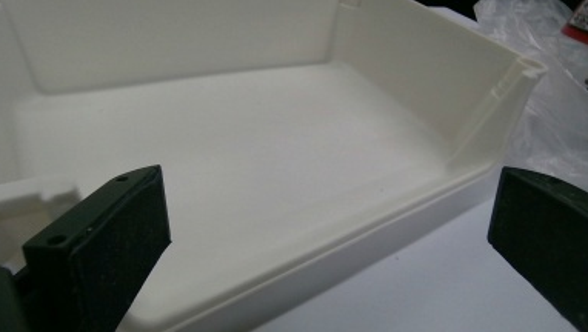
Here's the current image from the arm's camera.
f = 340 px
lens-to-surface at (207, 96) distance = 10 inches
lens-to-surface at (351, 89) distance = 12 inches
lens-to-surface at (534, 125) distance = 9 inches
lens-to-surface at (63, 97) distance = 9 inches
lens-to-surface at (250, 19) distance = 11 inches
